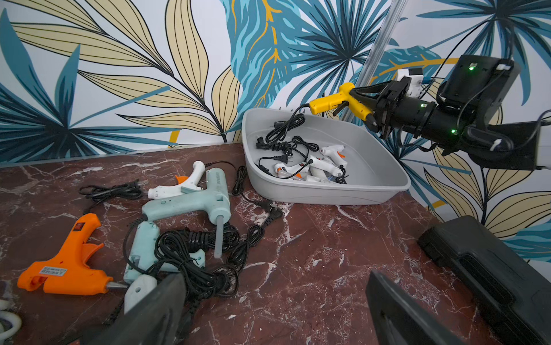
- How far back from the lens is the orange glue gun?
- 0.261 metres
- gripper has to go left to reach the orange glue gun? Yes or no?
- yes
